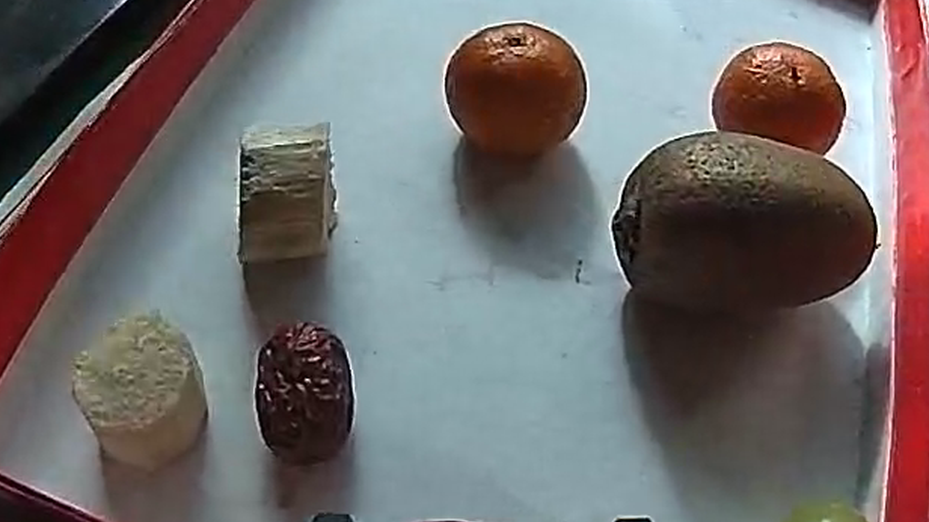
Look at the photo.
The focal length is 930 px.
Moving the kiwi near [723, 219] the least distance sideways to touch a side border, which border, left or right, would it touch?
(1) left (2) right
(2)
Which way should I slide the crop box to centre the kiwi near [723, 219], left or right?
(1) right (2) left
(1)
